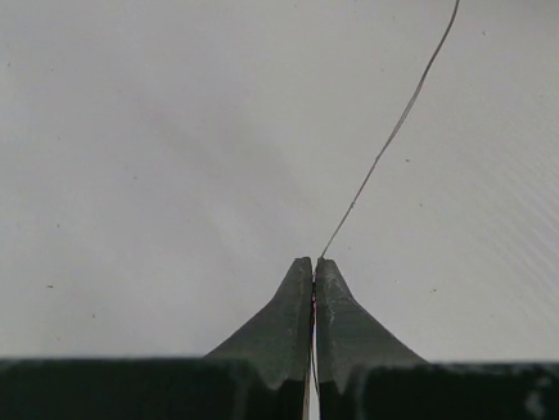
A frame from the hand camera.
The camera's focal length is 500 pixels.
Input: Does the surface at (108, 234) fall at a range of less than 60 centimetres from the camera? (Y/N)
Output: Y
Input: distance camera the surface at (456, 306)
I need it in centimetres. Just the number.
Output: 21.1
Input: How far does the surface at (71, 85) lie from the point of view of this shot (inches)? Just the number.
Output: 11.6
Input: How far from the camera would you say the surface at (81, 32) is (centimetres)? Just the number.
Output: 29.0
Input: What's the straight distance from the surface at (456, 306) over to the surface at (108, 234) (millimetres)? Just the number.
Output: 191
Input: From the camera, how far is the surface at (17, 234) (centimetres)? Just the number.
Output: 32.0
